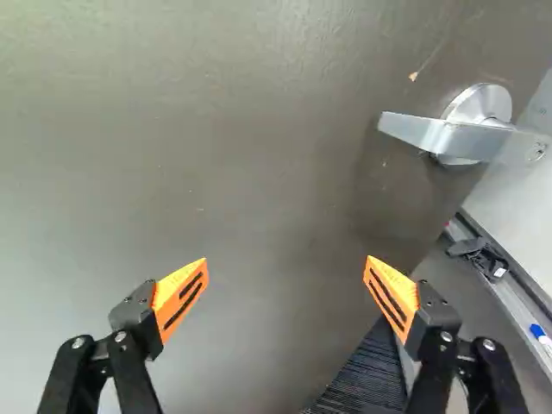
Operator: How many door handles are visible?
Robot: There is one door handle.
Operator: Depth of the spot near (517, 309) from the viewer?
Robot: 471 millimetres, roughly.
Operator: Give an estimate of the distance between the spot at (392, 341) and the spot near (517, 309).
Robot: Straight line: 707 millimetres.
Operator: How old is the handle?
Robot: Can't tell from the photo.
Operator: Tell me how much more distant the spot at (392, 341) is than the spot at (479, 393).
Robot: The spot at (392, 341) is 946 millimetres farther back.
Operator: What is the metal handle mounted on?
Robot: A dark grey-brown door.
